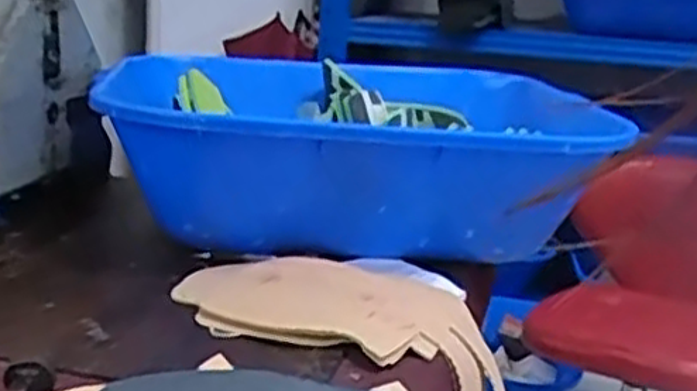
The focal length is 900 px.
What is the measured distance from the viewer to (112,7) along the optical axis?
102.26 inches

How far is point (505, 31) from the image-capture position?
2.216 metres

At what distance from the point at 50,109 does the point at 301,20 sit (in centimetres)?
154.7

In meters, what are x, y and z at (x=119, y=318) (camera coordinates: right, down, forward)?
(-0.209, 0.112, 0.809)

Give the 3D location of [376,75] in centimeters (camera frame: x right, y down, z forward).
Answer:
(3.9, -17.0, 129.7)

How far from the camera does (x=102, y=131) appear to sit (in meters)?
1.139

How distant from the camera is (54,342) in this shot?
0.746 m

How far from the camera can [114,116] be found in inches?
33.47

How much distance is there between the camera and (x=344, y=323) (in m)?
0.783

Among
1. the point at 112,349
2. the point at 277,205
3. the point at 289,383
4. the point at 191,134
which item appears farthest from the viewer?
the point at 277,205

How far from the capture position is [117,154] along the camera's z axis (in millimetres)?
1203

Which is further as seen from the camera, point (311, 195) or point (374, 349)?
point (311, 195)

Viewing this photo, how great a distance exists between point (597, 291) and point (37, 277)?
1.135 m

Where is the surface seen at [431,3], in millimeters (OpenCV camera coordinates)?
(255, -595, 2847)

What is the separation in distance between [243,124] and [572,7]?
1696mm

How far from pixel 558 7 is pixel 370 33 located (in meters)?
0.502

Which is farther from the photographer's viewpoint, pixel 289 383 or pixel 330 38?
pixel 330 38

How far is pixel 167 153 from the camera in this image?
859mm

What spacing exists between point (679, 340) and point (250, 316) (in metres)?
1.007

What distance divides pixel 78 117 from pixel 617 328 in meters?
1.021

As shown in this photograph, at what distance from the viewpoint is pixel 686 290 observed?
1673mm

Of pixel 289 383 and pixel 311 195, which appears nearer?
pixel 289 383

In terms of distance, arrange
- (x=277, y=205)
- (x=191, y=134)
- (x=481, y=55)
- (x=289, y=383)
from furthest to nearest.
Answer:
(x=481, y=55)
(x=277, y=205)
(x=191, y=134)
(x=289, y=383)
